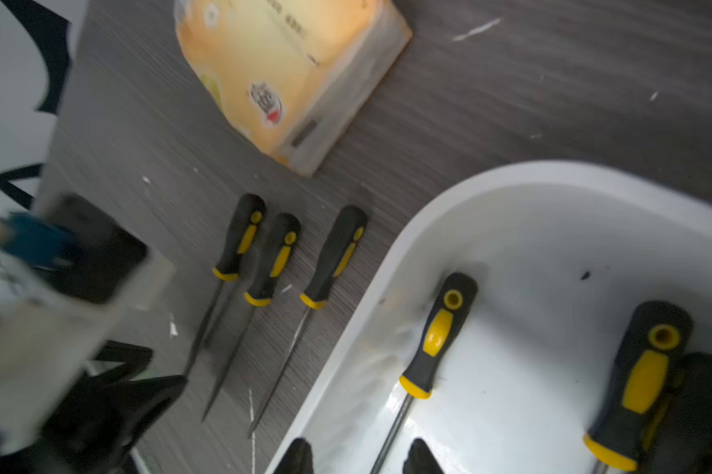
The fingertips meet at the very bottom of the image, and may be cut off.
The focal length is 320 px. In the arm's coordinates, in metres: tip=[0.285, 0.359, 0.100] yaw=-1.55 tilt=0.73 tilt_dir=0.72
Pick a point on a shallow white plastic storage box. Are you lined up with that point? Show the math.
Shallow white plastic storage box: at (560, 290)
Where the gripper would land, going straight down: (441, 388)
Gap right in the image ≈ 0.053 m
Gap up in the image ≈ 0.046 m
Image right, in the arm's axes = (cos(yaw), sin(yaw)) = (cos(-1.55), sin(-1.55)) = (0.021, -1.000)
Image up, in the arm's axes = (-sin(yaw), cos(yaw)) = (1.000, 0.021)
Move = gap right × image right + gap up × image up = 0.053 × (0.021, -1.000) + 0.046 × (1.000, 0.021) = (0.047, -0.052) m
New position = tip + move = (0.285, 0.359) + (0.047, -0.052) = (0.332, 0.307) m
Length of the move = √(0.047² + (-0.052)²) = 0.070 m
Lined up (within 0.02 m)? 0.070 ≥ 0.02, so no
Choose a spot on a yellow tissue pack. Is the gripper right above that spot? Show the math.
Yellow tissue pack: at (290, 48)
Where the gripper would land, going straight down: (441, 388)
Gap right in the image ≈ -0.062 m
Gap up in the image ≈ 0.160 m
Image right, in the arm's axes = (cos(yaw), sin(yaw)) = (cos(-1.55), sin(-1.55)) = (0.021, -1.000)
Image up, in the arm's axes = (-sin(yaw), cos(yaw)) = (1.000, 0.021)
Move = gap right × image right + gap up × image up = -0.062 × (0.021, -1.000) + 0.160 × (1.000, 0.021) = (0.159, 0.065) m
New position = tip + move = (0.285, 0.359) + (0.159, 0.065) = (0.444, 0.424) m
Length of the move = √(0.159² + 0.065²) = 0.172 m
Lined up (within 0.02 m)? 0.172 ≥ 0.02, so no
